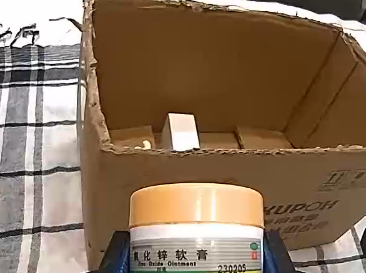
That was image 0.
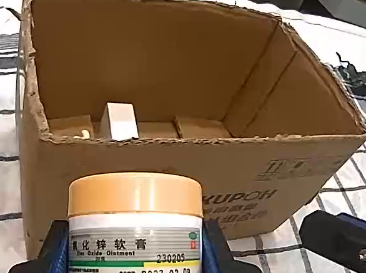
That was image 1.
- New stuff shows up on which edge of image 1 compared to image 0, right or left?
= right
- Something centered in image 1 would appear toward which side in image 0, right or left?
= right
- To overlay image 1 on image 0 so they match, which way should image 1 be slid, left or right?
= right
